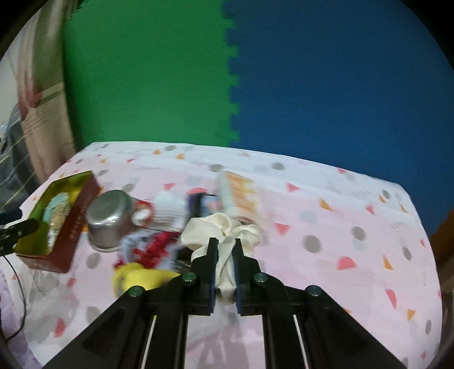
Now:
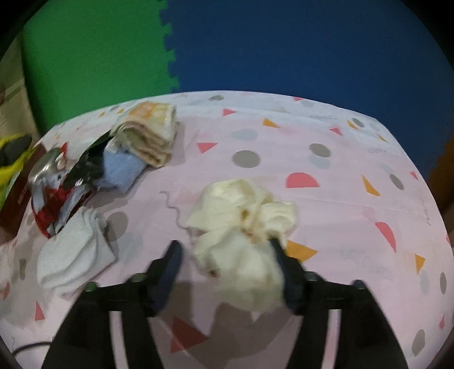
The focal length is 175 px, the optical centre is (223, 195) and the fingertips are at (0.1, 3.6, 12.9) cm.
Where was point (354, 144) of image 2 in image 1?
[381, 221]
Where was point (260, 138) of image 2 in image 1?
[319, 221]
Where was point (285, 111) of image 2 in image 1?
[334, 188]
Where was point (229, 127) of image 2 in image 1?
[295, 207]
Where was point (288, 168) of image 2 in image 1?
[338, 252]
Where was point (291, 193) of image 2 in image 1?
[340, 274]
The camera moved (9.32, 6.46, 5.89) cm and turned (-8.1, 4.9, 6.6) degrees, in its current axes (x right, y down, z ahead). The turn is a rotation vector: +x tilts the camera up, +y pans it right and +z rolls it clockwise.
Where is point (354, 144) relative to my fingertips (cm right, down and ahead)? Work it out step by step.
Same point in image 1: (381, 221)
Lens distortion: too large to triangulate
Depth ≈ 21.4 cm
Right of the camera ≈ 21.0 cm
Down from the camera ≈ -8.2 cm
Offset = (right, down, depth) - fingertips = (21.0, -8.2, 21.4) - (0.1, 3.6, 12.9) = (20.9, -11.8, 8.5) cm
Is that point where the fingertips would close? no
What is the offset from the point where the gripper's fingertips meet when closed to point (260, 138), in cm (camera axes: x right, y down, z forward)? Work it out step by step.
Same point in image 1: (319, 221)
Lens distortion: too large to triangulate
Depth ≈ 21.7 cm
Right of the camera ≈ 4.8 cm
Down from the camera ≈ -7.6 cm
Offset = (right, down, depth) - fingertips = (4.8, -7.6, 21.7) - (0.1, 3.6, 12.9) = (4.7, -11.2, 8.8) cm
Is that point where the fingertips would close? no
